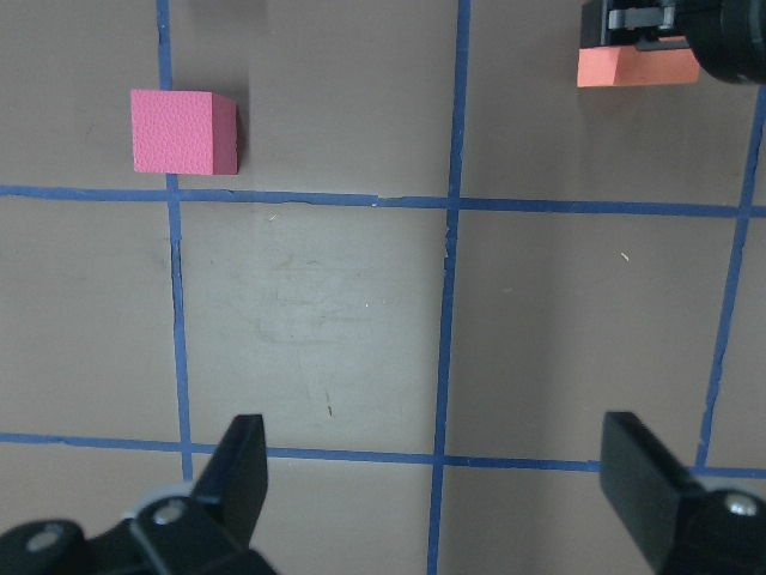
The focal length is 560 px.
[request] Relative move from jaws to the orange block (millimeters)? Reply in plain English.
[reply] Head 134 millimetres to the right, 142 millimetres up and 274 millimetres forward.
